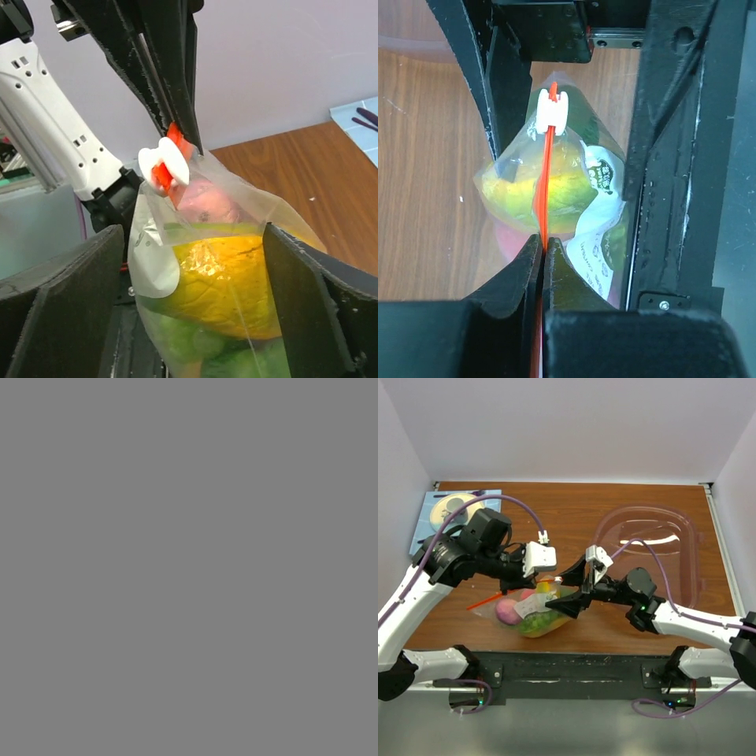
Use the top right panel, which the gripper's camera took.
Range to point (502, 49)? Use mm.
154
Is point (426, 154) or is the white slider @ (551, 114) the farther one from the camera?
point (426, 154)
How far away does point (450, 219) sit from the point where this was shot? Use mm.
434
